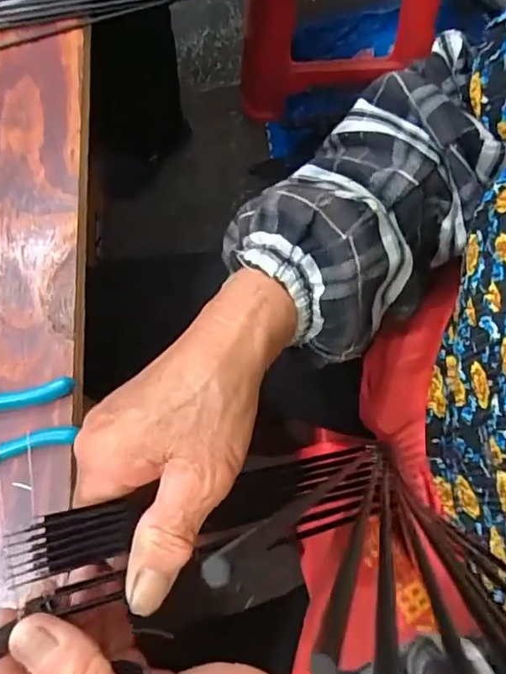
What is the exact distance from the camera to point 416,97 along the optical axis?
0.267 m

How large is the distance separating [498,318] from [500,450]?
0.187 feet

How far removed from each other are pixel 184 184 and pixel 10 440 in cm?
95.8

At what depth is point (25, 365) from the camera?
0.303 metres

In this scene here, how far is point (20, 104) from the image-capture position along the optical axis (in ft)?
1.126

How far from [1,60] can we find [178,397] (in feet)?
0.977

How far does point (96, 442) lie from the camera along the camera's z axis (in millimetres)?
220

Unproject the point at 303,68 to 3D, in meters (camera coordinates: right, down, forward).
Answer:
(0.100, -0.559, 1.026)

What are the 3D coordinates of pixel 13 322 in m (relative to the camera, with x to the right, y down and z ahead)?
(-0.147, -0.012, 0.309)

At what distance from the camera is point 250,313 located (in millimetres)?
234

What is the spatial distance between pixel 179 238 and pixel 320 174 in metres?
0.931

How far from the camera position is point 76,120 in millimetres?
335

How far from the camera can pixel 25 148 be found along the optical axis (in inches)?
13.12

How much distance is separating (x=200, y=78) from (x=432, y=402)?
1163 mm

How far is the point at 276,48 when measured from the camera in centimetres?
112.6

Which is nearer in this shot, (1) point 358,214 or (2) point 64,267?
(1) point 358,214

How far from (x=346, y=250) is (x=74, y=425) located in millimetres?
178

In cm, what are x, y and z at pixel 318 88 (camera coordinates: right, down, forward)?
(13.2, -53.1, 105.7)

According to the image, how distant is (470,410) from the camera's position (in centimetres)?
26.6

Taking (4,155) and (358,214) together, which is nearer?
(358,214)
